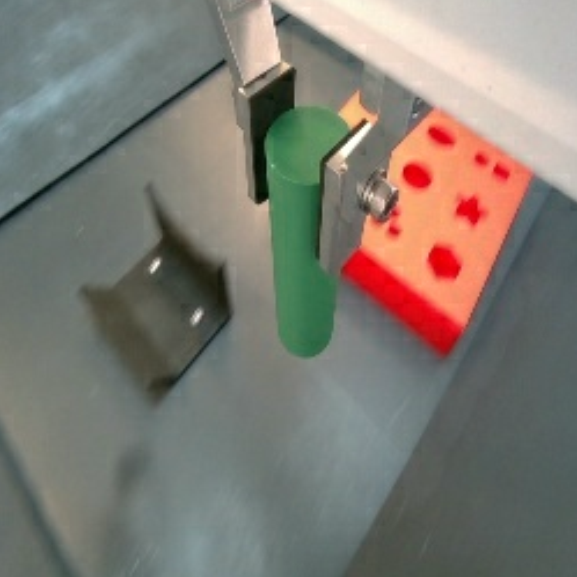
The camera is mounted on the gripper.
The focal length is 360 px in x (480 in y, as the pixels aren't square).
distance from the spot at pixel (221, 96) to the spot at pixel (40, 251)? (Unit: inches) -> 12.1
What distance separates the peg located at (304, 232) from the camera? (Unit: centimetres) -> 13.8
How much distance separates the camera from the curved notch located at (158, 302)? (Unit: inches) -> 15.8
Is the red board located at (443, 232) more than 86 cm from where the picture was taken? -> nope
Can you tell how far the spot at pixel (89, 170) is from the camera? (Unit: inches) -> 19.5
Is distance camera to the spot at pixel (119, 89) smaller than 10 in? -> nope
